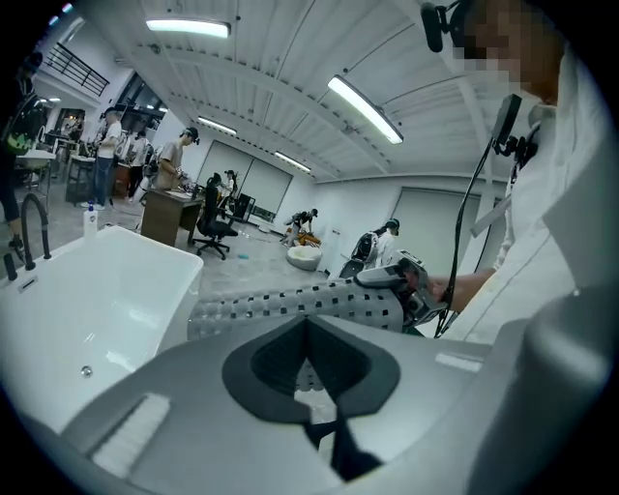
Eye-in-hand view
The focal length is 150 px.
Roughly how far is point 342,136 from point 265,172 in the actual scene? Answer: Estimated: 3.88 meters.
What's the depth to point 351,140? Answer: It's 2.18 meters away.
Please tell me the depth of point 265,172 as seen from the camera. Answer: Depth: 5.20 meters.
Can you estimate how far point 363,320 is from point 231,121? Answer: It's about 4.75 meters.
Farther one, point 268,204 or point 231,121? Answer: Point 268,204 is farther.
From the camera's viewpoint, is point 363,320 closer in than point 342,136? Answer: Yes
